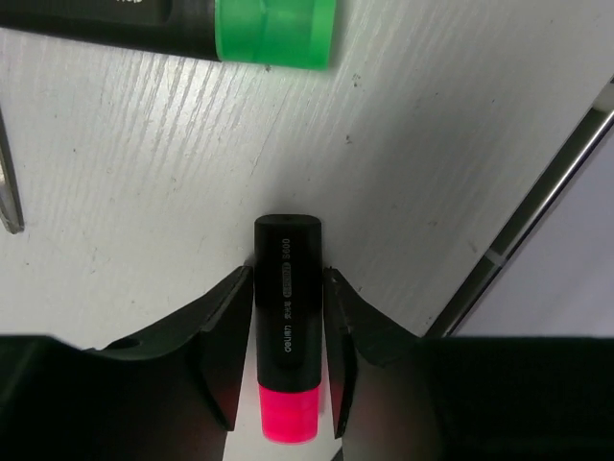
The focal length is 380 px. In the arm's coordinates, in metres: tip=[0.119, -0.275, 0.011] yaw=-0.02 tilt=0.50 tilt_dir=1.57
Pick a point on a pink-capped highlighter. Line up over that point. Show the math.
Pink-capped highlighter: at (287, 317)
Where the gripper would land: (286, 276)
Error right in the image ≈ 0.001 m
Error up in the image ≈ -0.007 m
Image right, in the arm's axes = (cos(yaw), sin(yaw)) = (cos(-0.02), sin(-0.02)) = (1.000, -0.020)
Image up, in the arm's axes = (-sin(yaw), cos(yaw)) = (0.020, 1.000)
Move = error right × image right + error up × image up = 0.001 × (1.000, -0.020) + (-0.007) × (0.020, 1.000) = (0.001, -0.007) m
Goal = tip + move = (0.119, -0.275) + (0.001, -0.007) = (0.120, -0.282) m
Length of the move = √(0.001² + (-0.007)²) = 0.007 m
Lined up to begin with (within 0.02 m)? 0.007 < 0.02, so yes
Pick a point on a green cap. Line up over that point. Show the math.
Green cap: at (274, 18)
Where the gripper would land: (286, 276)
Error right in the image ≈ -0.001 m
Error up in the image ≈ 0.088 m
Image right, in the arm's axes = (cos(yaw), sin(yaw)) = (cos(-0.02), sin(-0.02)) = (1.000, -0.020)
Image up, in the arm's axes = (-sin(yaw), cos(yaw)) = (0.020, 1.000)
Move = error right × image right + error up × image up = -0.001 × (1.000, -0.020) + 0.088 × (0.020, 1.000) = (0.001, 0.088) m
Goal = tip + move = (0.119, -0.275) + (0.001, 0.088) = (0.120, -0.187) m
Length of the move = √(0.001² + 0.088²) = 0.088 m
Lined up to begin with (within 0.02 m)? 0.088 ≥ 0.02, so no
